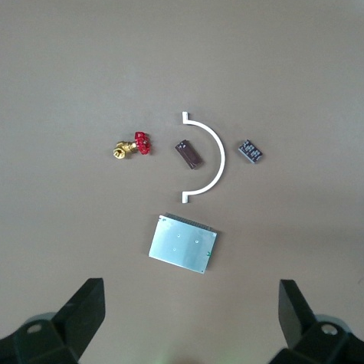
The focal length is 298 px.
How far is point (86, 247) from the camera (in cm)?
70.1
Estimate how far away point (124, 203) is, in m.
0.683
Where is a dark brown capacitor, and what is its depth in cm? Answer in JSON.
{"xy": [188, 156], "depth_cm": 64.0}
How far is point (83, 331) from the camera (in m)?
0.128
